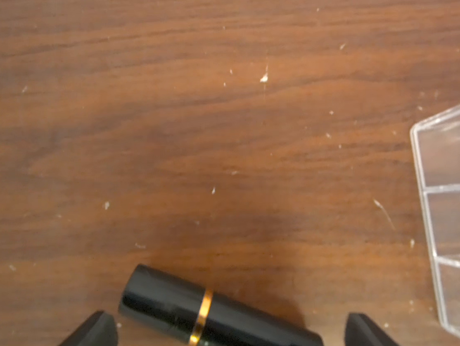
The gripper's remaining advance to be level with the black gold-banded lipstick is 0.006 m.
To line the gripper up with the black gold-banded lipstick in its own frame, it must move 0.014 m down.
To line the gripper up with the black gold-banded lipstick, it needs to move 0.001 m to the left.
